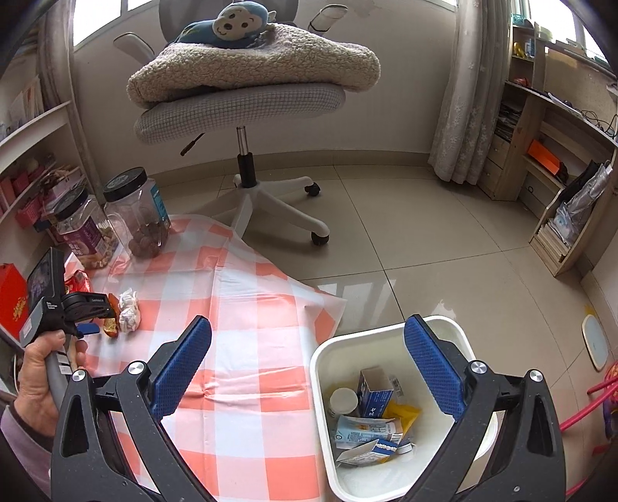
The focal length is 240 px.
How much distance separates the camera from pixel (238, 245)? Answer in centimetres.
47.8 centimeters
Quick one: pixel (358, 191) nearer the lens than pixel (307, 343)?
Nope
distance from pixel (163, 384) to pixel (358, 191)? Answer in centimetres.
108.0 centimeters
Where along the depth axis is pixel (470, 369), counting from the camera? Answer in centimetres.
6.2 centimeters
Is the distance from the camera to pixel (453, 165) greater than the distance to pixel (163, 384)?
Yep
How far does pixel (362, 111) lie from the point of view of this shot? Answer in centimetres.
106.6 centimeters
